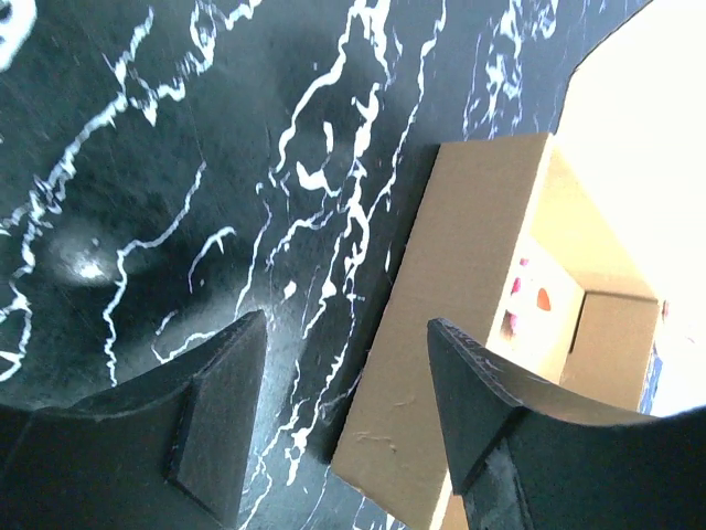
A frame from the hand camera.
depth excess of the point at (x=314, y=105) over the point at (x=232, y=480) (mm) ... 71
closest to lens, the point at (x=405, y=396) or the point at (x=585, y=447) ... point at (x=585, y=447)
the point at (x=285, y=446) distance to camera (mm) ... 192
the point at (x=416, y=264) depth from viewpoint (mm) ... 215
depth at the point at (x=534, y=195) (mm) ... 187
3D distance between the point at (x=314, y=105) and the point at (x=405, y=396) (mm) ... 132
